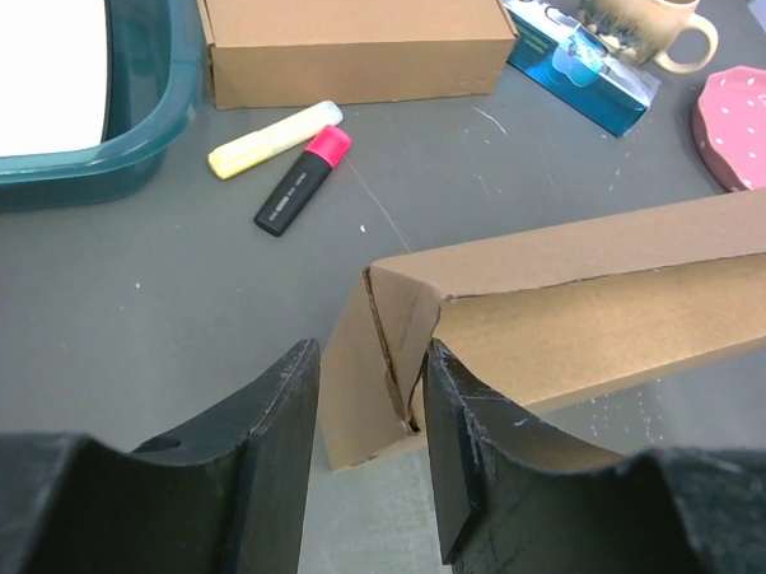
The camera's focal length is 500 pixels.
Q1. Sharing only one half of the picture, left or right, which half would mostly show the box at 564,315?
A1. Right.

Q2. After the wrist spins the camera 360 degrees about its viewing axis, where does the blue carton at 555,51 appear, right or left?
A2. Right.

